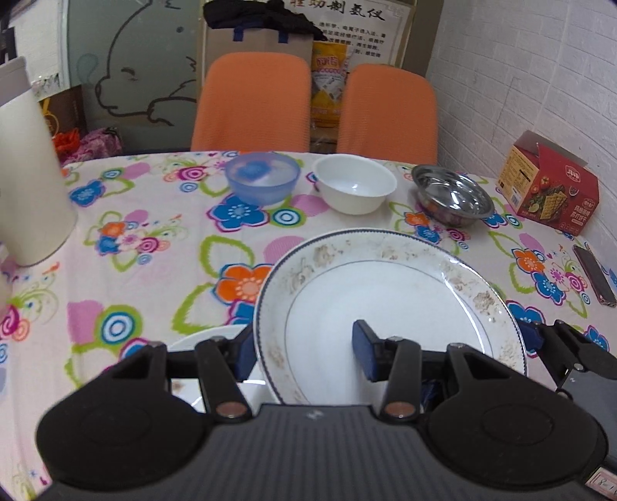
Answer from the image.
Estimate how far from the lens the surface at (391, 168) is. Use cm. Tell me briefly. Close to 50.7 cm.
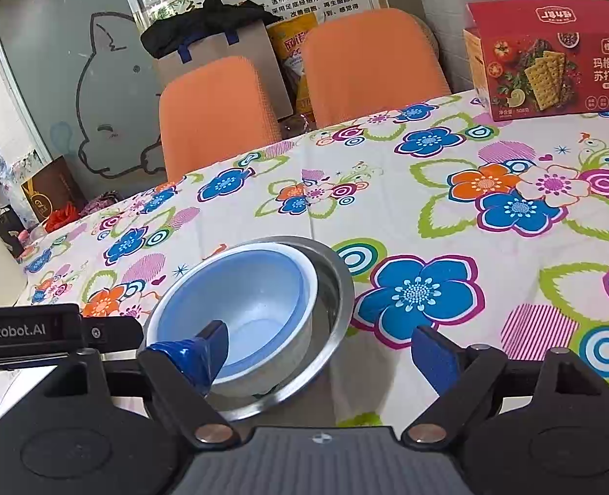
Estimate how far from the lens the surface at (294, 147) is. Use cm. Tell me briefly. Close to 53.2 cm.
